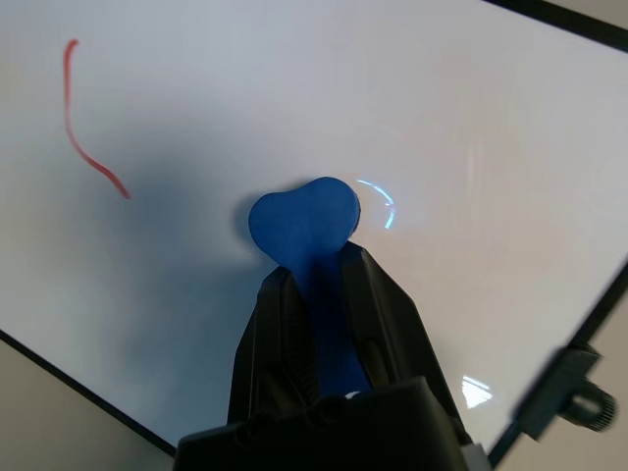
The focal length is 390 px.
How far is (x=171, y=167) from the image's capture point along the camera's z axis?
0.168 meters

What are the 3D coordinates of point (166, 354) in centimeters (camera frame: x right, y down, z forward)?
(-7.0, 5.9, 18.9)

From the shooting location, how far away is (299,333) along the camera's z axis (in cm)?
10.9

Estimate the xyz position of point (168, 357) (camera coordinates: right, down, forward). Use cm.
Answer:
(-6.9, 6.0, 18.9)

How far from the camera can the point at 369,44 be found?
143mm

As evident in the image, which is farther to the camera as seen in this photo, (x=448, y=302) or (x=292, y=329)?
(x=448, y=302)

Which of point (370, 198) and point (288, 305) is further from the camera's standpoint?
point (370, 198)

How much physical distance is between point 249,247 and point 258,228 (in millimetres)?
41

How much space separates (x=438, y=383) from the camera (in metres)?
0.076

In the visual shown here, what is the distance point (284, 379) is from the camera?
0.089 m

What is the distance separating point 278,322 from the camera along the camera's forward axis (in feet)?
0.325

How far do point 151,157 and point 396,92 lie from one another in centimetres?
10.7

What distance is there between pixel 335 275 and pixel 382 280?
0.020m

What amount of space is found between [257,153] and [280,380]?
98mm

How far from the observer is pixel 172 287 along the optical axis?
181 millimetres

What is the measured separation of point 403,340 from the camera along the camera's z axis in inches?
3.46
